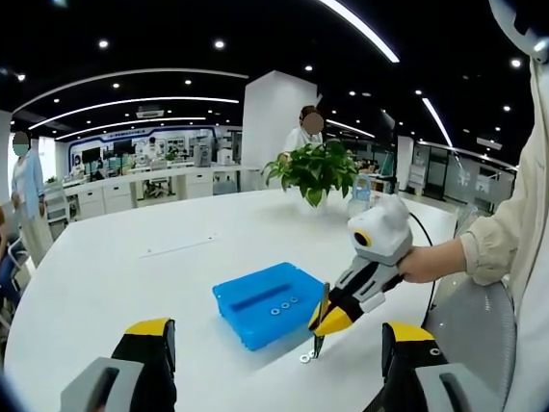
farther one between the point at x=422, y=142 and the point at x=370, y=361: the point at x=422, y=142
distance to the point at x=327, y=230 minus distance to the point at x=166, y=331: 637 mm
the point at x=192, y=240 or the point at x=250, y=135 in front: the point at x=192, y=240
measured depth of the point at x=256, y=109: 3365 mm
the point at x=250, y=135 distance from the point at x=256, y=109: 506 mm
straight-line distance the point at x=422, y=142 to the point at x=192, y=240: 6500 mm
